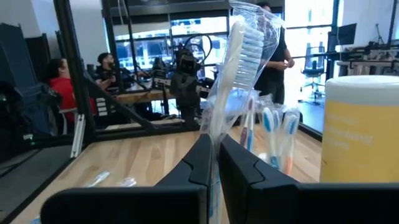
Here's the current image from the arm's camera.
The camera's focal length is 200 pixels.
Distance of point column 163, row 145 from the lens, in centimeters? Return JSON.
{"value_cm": 65.1}
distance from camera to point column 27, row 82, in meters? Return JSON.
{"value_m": 2.844}
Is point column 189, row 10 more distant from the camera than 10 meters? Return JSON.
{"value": false}
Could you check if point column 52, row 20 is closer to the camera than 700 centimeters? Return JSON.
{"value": true}
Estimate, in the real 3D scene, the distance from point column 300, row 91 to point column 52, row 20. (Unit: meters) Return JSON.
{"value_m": 4.950}
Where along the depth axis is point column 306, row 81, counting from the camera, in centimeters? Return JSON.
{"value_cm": 450.0}
